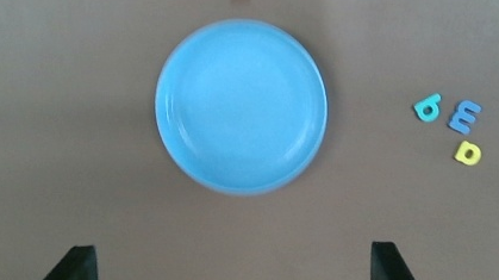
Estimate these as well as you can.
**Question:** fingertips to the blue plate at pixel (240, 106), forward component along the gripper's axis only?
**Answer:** 0.384 m

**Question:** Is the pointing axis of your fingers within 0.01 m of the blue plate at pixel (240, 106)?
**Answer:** No

